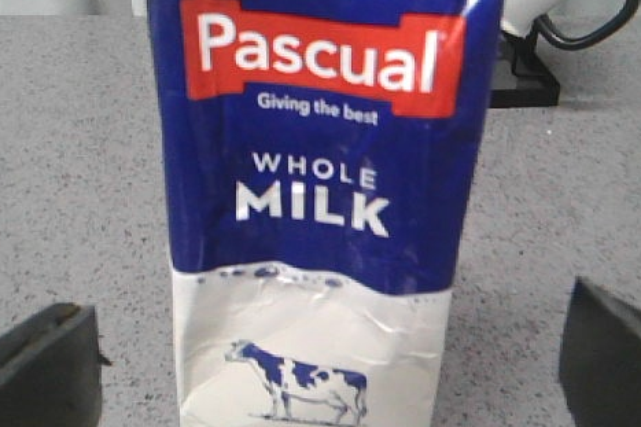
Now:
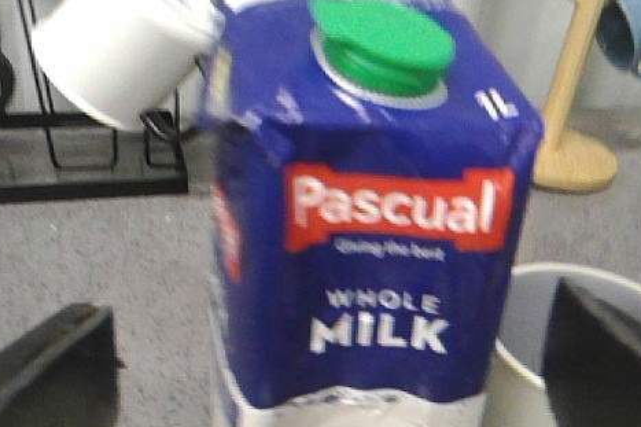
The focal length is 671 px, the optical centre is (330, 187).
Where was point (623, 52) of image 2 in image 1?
out of view
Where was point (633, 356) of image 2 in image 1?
on the gripper
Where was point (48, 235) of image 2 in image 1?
hidden
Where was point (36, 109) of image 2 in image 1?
hidden
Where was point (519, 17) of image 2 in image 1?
out of view
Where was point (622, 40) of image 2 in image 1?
out of view
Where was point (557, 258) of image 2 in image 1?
out of view
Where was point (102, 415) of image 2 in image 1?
on the gripper
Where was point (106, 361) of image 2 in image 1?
on the gripper
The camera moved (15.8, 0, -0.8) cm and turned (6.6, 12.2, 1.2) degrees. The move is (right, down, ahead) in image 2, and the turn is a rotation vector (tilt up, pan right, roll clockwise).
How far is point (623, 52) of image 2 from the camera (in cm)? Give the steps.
In image 1: out of view, so can't triangulate
Depth by eye ~ 57.2 cm
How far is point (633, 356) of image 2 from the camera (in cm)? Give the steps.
In image 1: it moves with the camera, so can't triangulate
Depth by eye ~ 8.4 cm
